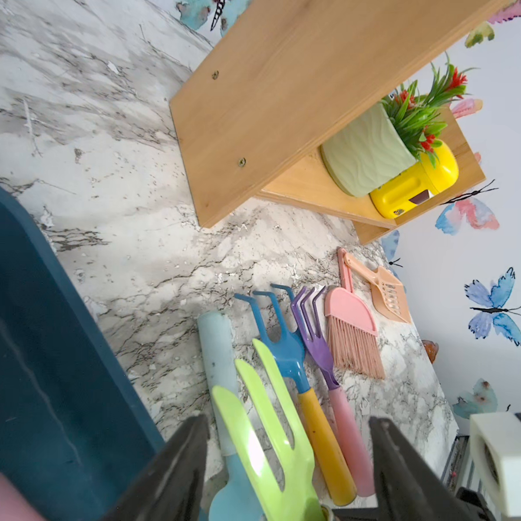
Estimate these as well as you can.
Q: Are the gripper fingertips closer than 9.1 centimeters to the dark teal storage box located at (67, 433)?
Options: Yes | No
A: No
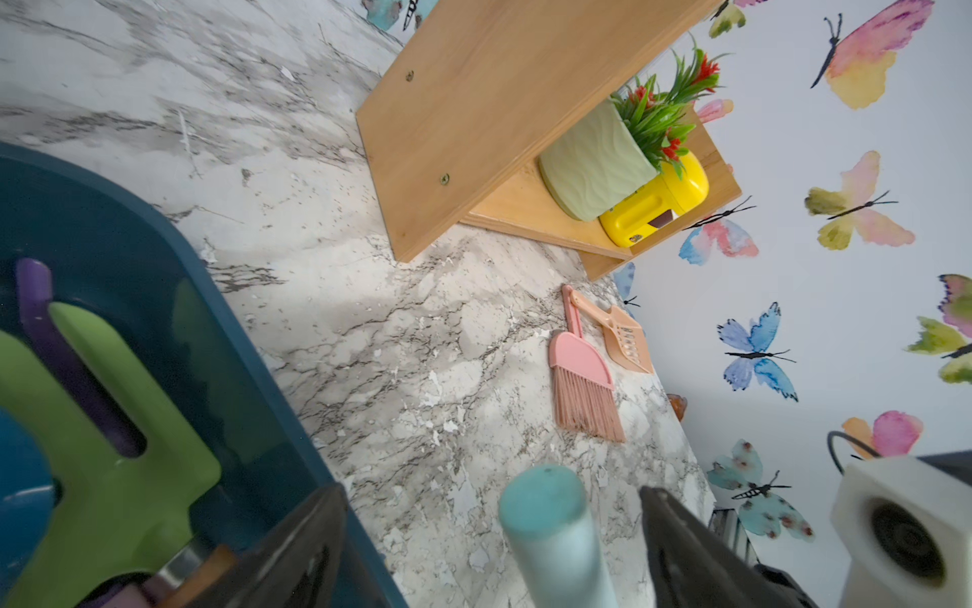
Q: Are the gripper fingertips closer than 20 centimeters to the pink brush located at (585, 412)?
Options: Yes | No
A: No
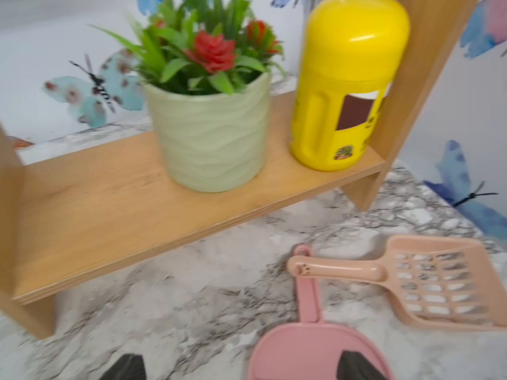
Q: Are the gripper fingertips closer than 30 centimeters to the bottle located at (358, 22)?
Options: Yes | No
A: Yes
